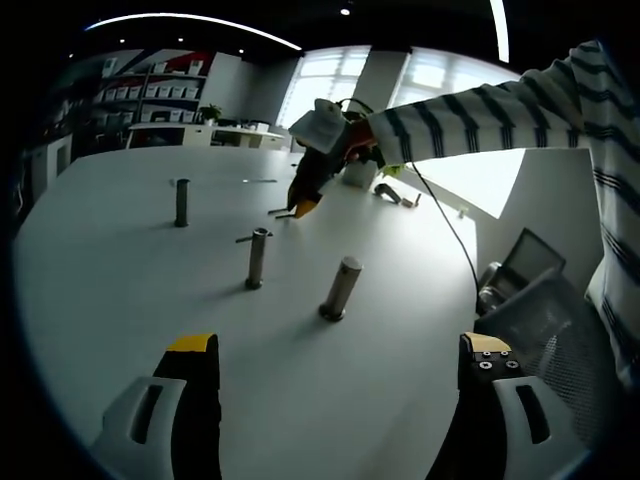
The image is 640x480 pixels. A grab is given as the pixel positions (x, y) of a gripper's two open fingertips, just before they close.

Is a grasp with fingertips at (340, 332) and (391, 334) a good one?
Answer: No

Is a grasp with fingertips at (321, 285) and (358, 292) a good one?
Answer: Yes

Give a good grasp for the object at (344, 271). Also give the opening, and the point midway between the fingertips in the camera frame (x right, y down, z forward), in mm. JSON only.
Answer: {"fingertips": [[317, 286], [362, 290]], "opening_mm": 45, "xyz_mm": [6, 42, 195]}

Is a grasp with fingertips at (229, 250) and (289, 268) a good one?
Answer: Yes

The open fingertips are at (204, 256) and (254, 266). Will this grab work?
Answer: No

